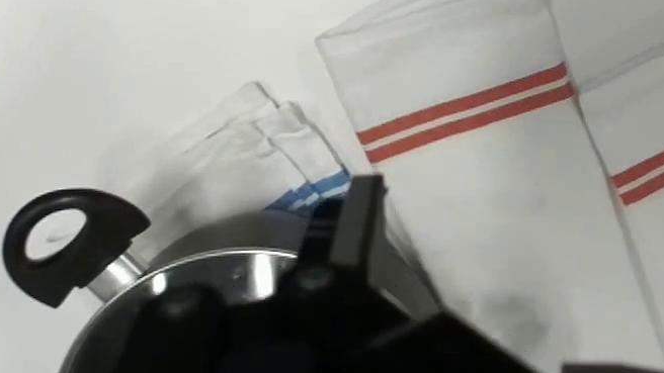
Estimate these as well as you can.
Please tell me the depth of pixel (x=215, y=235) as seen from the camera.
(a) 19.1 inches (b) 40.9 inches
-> a
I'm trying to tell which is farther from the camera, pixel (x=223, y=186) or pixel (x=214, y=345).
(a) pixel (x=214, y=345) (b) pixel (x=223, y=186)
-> b
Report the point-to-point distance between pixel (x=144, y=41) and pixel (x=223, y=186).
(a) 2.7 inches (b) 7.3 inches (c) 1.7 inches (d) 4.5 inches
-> d
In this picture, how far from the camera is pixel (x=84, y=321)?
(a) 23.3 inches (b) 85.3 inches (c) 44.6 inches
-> a
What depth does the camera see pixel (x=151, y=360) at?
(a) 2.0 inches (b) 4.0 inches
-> b
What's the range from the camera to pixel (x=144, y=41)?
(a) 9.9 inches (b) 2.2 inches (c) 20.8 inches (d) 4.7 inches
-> c
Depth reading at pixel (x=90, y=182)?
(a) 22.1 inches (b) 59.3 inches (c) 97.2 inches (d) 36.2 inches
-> a
